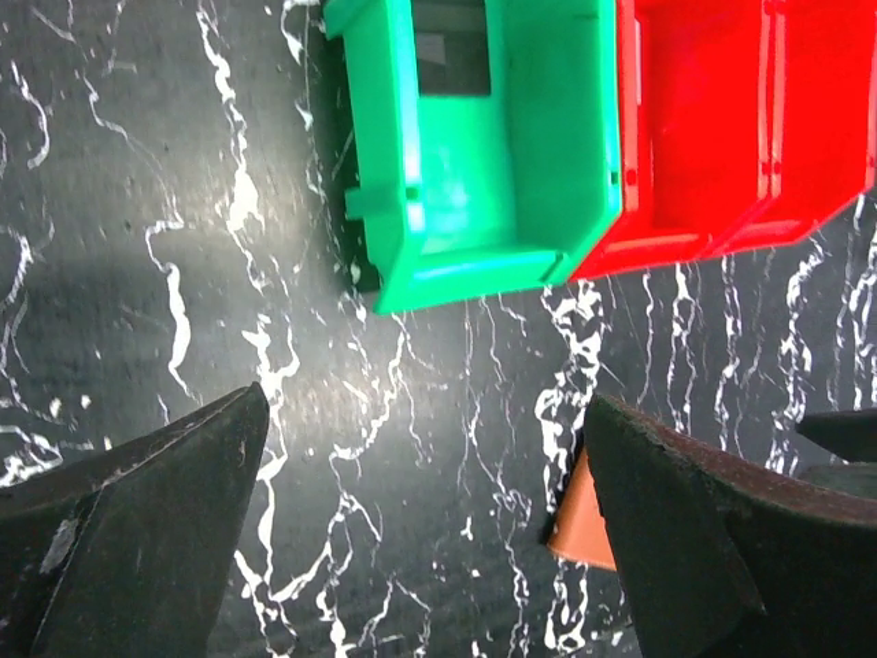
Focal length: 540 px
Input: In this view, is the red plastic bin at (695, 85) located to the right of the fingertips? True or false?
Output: True
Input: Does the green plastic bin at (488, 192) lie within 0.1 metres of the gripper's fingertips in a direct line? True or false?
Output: False
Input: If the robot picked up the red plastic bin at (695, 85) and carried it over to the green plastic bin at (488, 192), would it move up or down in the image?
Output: down
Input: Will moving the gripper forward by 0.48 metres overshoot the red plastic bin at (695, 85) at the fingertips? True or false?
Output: True
